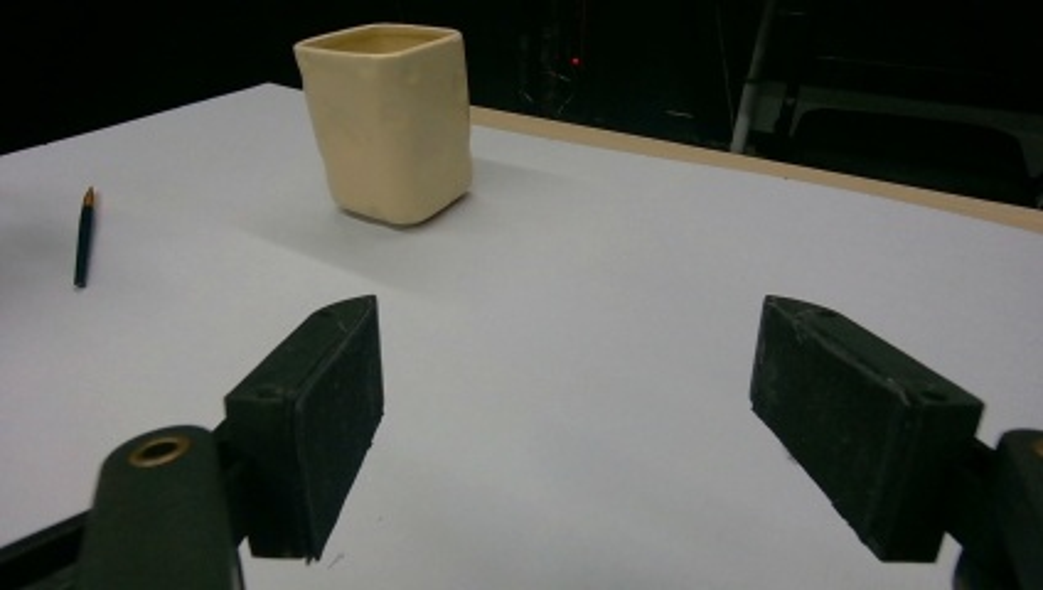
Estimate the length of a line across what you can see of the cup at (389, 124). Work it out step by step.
Real span ~ 9.8 cm
Opposite edges: (318, 141), (469, 105)
Span in pixels = sqrt((469 - 318)**2 + (141 - 105)**2) = 155 px
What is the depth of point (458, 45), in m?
0.327
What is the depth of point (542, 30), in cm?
175.3
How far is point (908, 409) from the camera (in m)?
0.063
